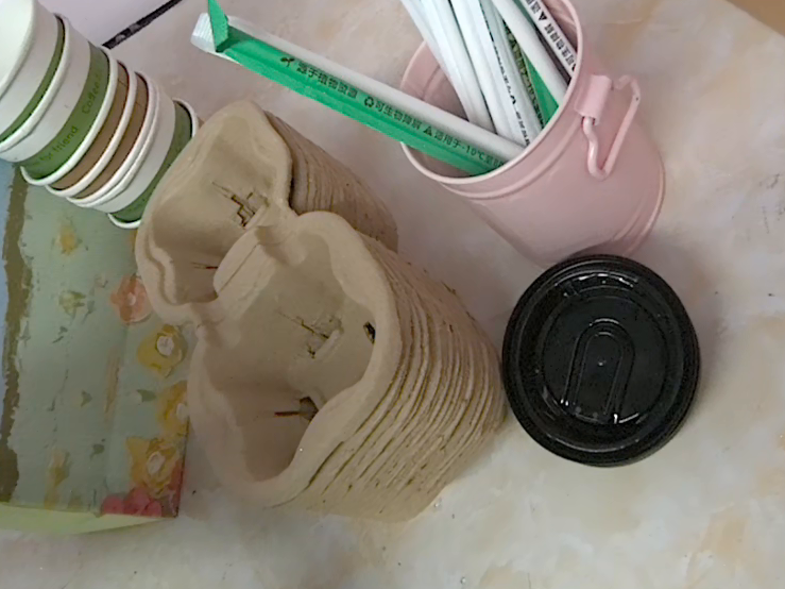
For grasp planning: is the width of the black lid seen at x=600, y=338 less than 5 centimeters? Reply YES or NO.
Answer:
NO
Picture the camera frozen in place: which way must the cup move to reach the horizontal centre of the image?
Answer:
left
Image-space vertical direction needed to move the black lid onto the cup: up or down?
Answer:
up
